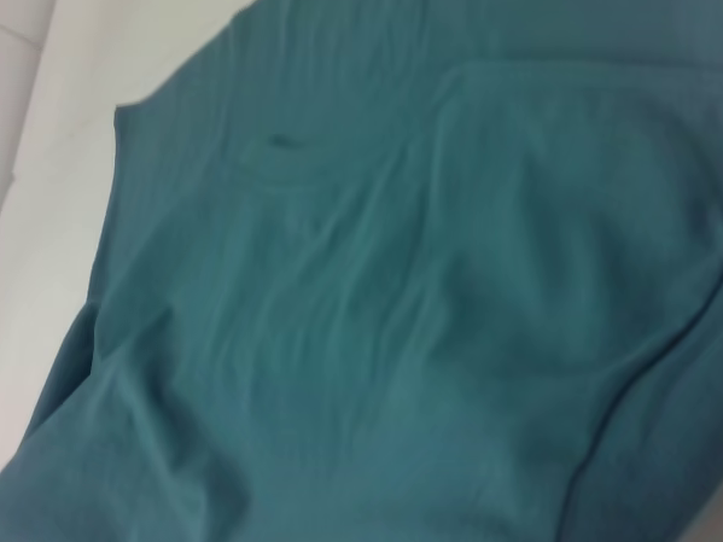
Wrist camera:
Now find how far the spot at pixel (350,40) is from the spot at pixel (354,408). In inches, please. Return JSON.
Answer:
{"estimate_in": 8.9}
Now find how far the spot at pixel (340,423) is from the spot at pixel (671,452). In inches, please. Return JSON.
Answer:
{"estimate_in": 6.2}
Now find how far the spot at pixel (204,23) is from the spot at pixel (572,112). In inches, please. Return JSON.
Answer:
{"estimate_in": 16.6}
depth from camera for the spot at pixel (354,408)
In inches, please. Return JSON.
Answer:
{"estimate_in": 13.3}
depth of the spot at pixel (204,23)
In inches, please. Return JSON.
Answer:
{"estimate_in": 24.7}
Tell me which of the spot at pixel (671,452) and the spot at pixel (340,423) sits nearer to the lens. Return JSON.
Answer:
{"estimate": "spot at pixel (671,452)"}
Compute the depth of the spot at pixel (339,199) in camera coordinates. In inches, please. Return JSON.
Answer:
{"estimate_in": 15.7}
